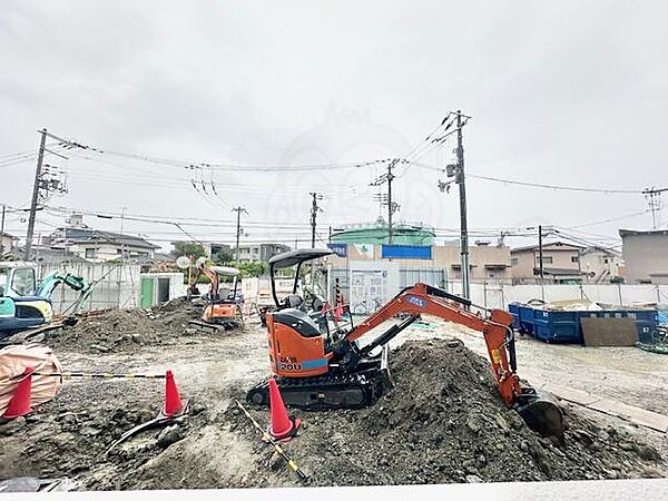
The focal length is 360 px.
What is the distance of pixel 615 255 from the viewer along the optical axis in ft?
93.8

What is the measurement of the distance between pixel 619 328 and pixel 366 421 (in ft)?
23.0

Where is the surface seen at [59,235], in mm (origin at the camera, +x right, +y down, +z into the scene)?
(-12365, -677, 16047)

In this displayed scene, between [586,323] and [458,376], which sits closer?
[458,376]

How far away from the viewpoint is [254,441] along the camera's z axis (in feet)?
8.92

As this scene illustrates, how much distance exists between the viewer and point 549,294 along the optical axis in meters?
11.9

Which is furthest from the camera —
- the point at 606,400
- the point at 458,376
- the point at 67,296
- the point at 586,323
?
the point at 67,296

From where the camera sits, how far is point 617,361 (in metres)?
5.96

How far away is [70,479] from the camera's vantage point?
228 cm

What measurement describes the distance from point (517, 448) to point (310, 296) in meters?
2.66

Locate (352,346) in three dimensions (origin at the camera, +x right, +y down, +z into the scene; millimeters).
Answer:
(178, 933, 3449)

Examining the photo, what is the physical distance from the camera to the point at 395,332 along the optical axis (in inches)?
136

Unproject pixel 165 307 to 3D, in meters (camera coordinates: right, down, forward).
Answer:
(-5.03, 1.71, 10.62)

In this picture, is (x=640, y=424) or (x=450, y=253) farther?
(x=450, y=253)

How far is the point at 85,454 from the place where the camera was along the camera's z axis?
2.67 metres

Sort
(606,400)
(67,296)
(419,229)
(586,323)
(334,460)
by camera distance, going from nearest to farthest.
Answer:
(334,460)
(606,400)
(586,323)
(67,296)
(419,229)

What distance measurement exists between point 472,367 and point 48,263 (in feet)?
46.5

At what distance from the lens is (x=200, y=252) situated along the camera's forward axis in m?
26.1

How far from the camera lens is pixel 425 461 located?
2.22 meters

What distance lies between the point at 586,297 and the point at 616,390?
8.44m

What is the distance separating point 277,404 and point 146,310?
31.5 ft

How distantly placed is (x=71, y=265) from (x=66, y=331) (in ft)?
18.9

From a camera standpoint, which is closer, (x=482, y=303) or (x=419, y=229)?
(x=482, y=303)
